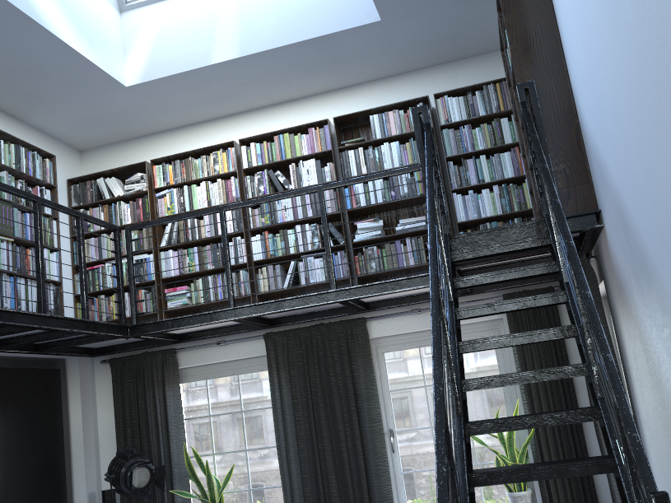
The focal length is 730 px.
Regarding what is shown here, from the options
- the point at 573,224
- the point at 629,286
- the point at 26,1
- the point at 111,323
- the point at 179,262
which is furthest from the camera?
the point at 179,262

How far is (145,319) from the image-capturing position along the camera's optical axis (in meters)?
6.87

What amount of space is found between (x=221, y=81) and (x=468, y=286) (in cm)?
338

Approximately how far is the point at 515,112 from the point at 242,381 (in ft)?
11.1

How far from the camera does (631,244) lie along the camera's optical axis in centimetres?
327

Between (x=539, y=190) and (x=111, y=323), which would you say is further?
(x=111, y=323)

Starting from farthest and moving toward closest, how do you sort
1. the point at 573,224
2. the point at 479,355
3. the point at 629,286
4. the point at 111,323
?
the point at 479,355 > the point at 111,323 > the point at 573,224 > the point at 629,286

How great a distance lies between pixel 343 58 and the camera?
6200mm

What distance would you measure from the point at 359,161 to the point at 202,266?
5.53ft

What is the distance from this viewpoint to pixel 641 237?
2.99 meters

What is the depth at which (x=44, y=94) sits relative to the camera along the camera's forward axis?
6072mm

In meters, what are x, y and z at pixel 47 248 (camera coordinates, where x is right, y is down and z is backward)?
(-2.43, -0.03, -6.11)

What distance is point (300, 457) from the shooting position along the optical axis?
6164 mm

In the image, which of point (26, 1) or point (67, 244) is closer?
point (26, 1)

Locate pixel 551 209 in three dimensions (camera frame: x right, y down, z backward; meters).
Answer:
(1.05, -0.20, -3.55)

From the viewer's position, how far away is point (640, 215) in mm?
2913

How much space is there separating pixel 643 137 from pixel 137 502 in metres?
5.52

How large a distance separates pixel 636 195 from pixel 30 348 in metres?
4.93

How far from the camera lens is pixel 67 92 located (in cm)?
610

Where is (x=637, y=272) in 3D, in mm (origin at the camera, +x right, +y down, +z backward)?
(1330, 90, -3236)

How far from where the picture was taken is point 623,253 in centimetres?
352

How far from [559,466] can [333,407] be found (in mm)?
3628

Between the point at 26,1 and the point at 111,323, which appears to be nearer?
the point at 26,1
